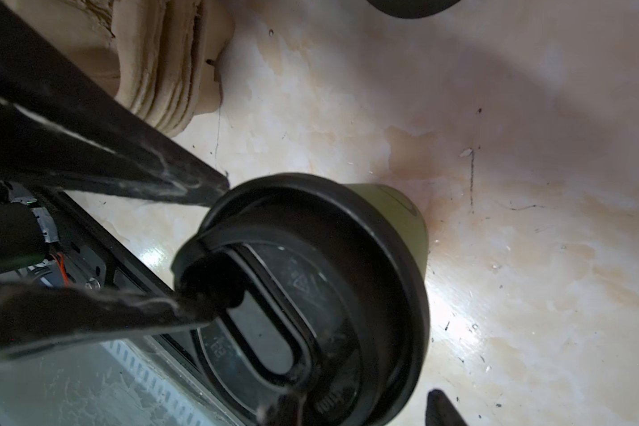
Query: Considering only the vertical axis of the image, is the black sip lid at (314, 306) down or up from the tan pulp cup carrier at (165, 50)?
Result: down
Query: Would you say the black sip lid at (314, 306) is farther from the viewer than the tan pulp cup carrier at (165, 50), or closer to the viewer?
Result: closer
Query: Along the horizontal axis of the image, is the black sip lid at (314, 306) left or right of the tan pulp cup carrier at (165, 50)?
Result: right
